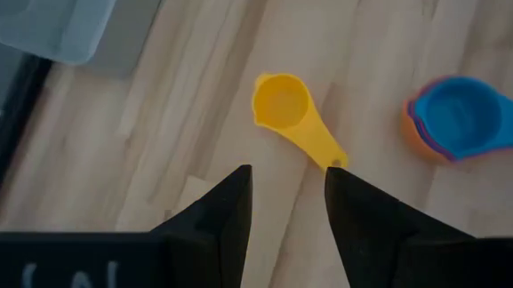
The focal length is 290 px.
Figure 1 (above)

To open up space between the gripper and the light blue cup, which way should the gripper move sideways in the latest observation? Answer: left
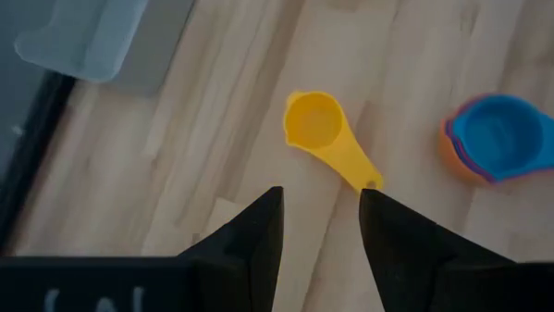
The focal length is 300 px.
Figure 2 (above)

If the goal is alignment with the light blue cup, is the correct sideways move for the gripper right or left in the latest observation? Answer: right
